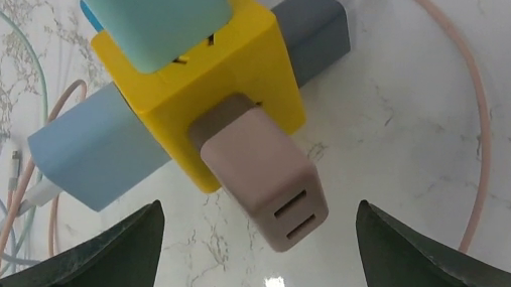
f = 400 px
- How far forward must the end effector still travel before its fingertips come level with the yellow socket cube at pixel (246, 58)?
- 3.5 cm in the pointing direction.
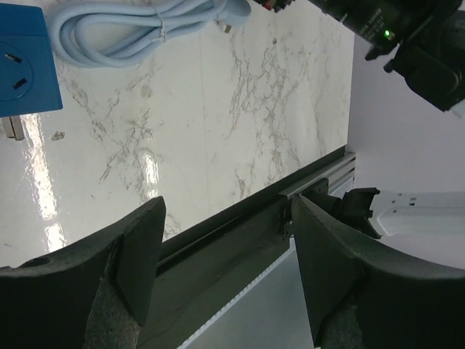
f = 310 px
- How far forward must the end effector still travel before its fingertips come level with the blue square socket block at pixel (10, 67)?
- 6.4 cm in the pointing direction.
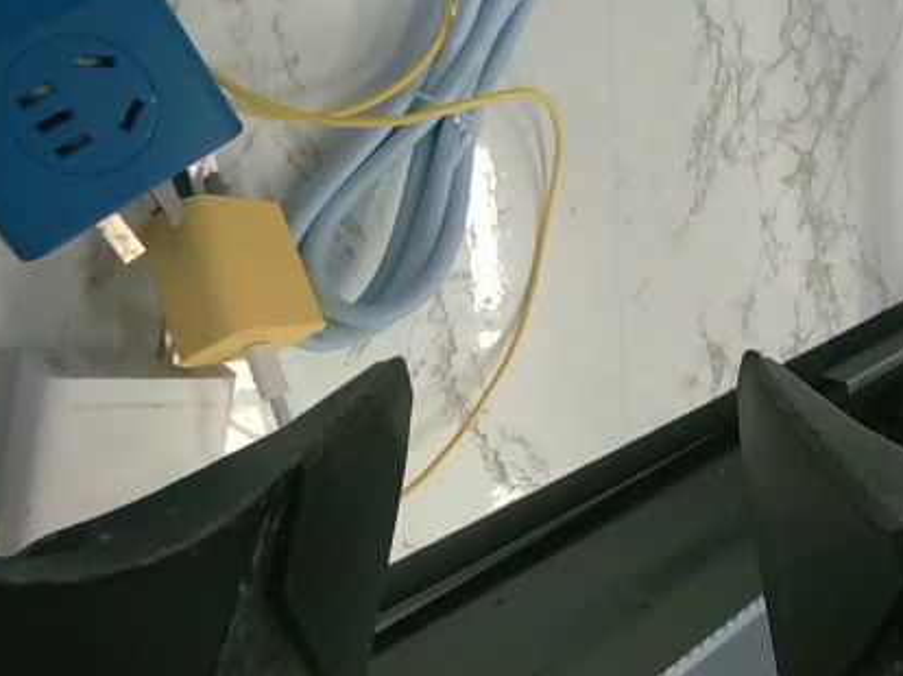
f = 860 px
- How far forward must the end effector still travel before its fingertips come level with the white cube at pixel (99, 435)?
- 3.1 cm in the pointing direction.
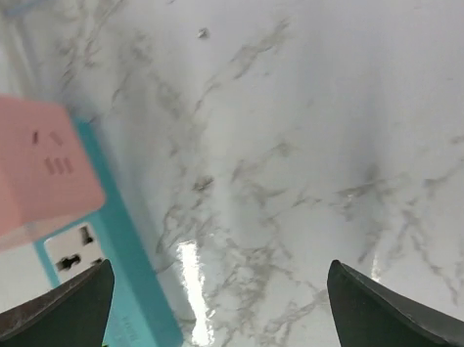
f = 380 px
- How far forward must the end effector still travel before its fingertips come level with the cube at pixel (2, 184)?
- 2.7 cm in the pointing direction.
